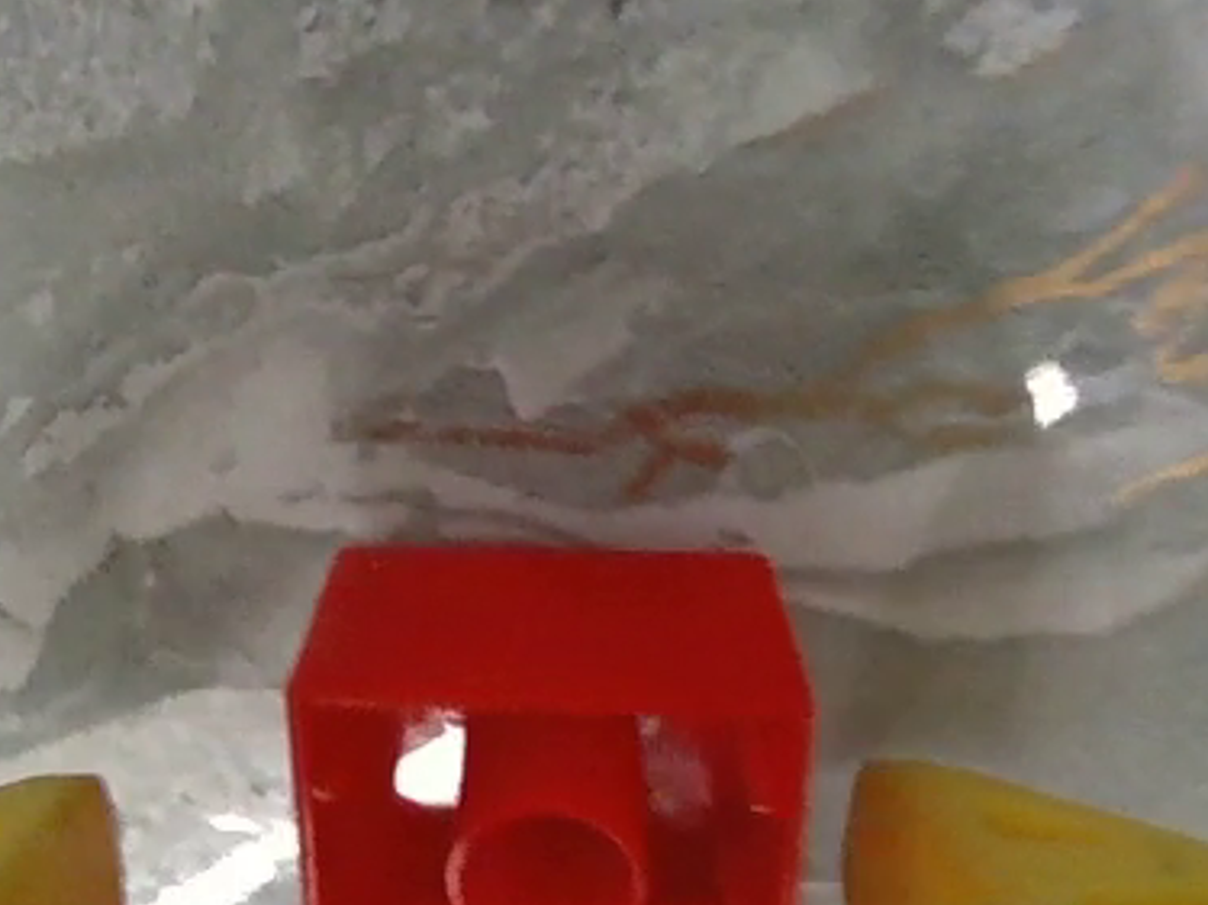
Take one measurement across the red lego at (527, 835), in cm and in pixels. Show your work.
Actual span ≈ 3.1 cm
Opposite edges: (304, 835), (803, 835)
Span in pixels = 803 - 304 = 499 px
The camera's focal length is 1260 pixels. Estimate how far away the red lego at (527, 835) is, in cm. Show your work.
Distance from the camera = focal length * actual span / span in pixels = 1260 * 3.1 / 499 = 7.8 cm
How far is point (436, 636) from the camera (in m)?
0.082
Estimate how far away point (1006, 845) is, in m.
0.076
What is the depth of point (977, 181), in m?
0.086
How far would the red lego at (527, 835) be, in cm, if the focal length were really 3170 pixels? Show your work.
Distance from the camera = focal length * actual span / span in pixels = 3170 * 3.1 / 499 = 19.7 cm
